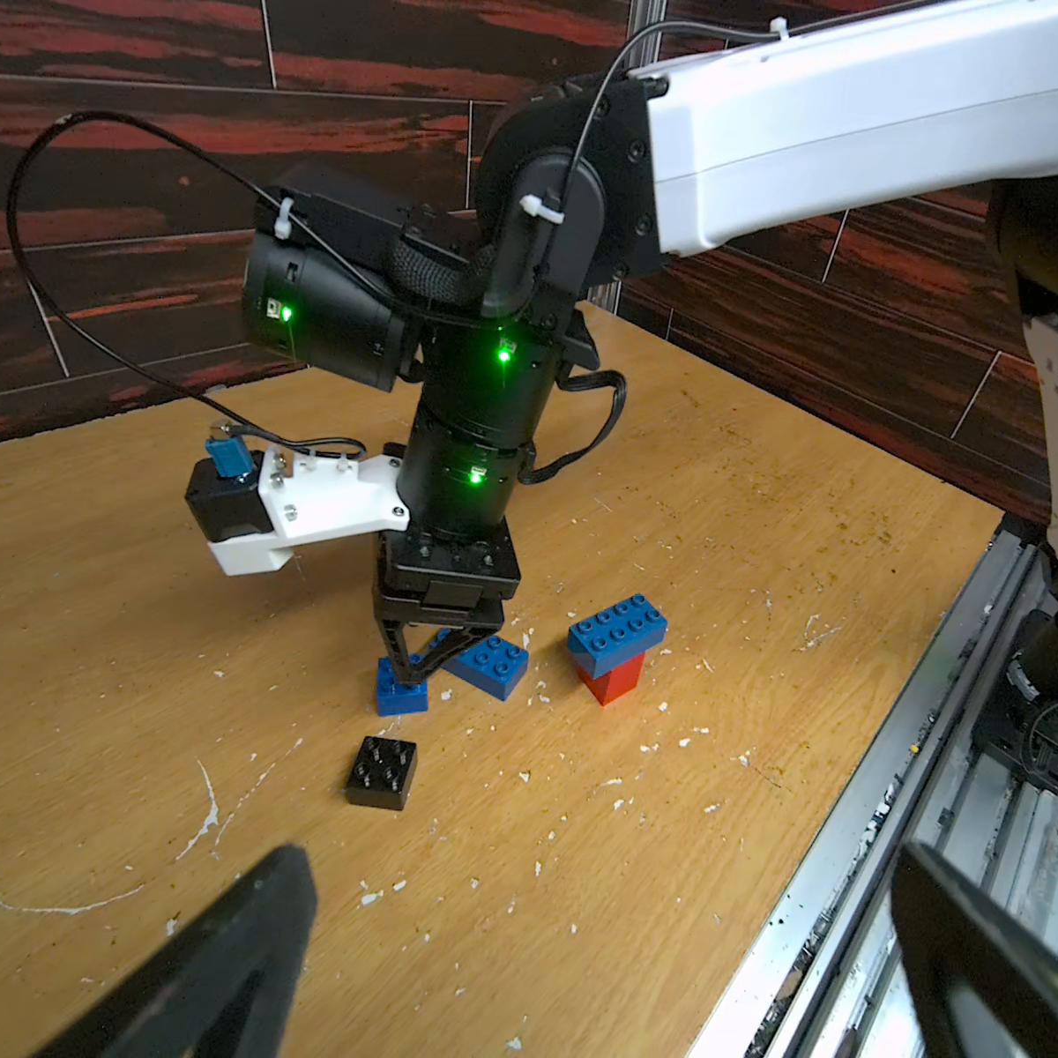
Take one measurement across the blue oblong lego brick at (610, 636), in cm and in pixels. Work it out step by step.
True size: about 6.8 cm
Edges: (574, 657), (659, 610)
Apparent size = sqrt((659 - 574)^2 + (657 - 610)^2) = 97 px
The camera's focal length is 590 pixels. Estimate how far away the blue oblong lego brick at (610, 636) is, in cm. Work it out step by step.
Depth = focal length * true size / apparent size = 590 * 6.8 / 97 = 41.4 cm
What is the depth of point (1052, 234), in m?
0.267
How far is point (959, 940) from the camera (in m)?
0.076
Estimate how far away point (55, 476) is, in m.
0.499
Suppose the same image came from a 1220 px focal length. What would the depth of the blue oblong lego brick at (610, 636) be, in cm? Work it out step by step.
Depth = focal length * true size / apparent size = 1220 * 6.8 / 97 = 85.5 cm
